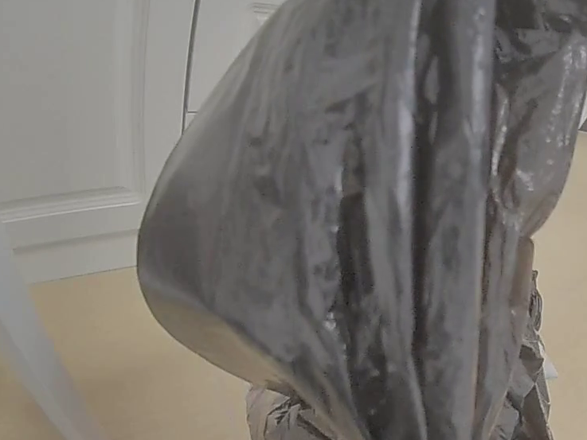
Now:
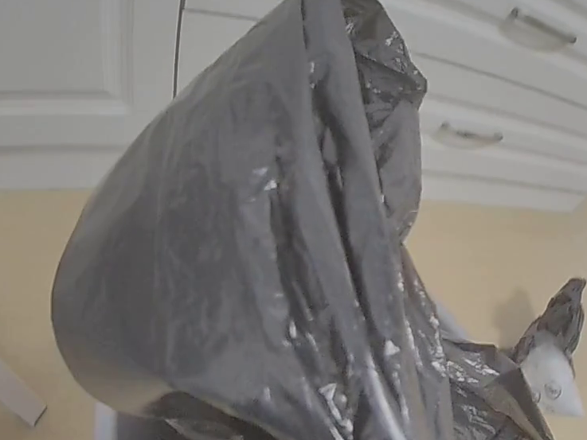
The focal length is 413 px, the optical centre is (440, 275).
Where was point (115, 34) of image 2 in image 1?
[128, 138]
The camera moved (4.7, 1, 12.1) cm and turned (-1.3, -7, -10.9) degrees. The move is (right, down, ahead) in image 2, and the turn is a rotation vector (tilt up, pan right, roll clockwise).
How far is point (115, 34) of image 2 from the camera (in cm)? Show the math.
Same point in image 1: (128, 138)
Lens distortion: too large to triangulate
Depth by eye ≈ 30.0 cm
